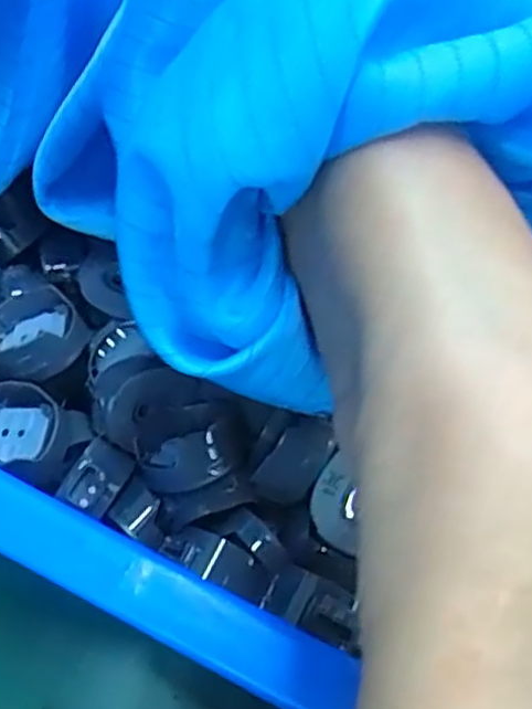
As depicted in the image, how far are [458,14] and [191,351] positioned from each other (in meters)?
0.064

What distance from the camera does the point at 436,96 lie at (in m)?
0.113

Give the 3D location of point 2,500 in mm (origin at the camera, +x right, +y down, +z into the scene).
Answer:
(-59, 33, 161)

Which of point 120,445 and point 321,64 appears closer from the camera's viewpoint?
point 321,64

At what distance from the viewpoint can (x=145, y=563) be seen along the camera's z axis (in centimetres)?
15.9

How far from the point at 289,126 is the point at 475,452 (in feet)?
0.169

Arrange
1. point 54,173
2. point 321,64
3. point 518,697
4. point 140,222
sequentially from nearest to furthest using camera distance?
point 518,697, point 321,64, point 140,222, point 54,173

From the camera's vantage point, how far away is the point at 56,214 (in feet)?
0.690

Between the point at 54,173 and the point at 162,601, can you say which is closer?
the point at 162,601

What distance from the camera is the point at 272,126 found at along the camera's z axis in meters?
0.108

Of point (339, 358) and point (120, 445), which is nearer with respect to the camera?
point (339, 358)

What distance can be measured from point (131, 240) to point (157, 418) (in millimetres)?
84

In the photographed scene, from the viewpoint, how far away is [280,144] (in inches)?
4.29

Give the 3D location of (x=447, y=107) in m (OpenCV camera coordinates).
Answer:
(0.025, -0.035, 0.115)

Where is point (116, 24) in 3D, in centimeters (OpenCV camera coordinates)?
(-3.3, -7.1, 17.0)

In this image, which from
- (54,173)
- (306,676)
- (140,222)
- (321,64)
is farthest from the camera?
(54,173)

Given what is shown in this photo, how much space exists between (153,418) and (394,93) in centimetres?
11.8

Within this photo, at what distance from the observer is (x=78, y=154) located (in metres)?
0.199

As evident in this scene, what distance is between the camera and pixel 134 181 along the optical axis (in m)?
0.124

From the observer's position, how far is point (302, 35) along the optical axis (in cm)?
10.7

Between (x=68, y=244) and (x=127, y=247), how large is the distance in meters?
0.117

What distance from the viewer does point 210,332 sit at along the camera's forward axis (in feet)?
0.428

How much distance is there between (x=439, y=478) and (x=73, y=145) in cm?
14.6
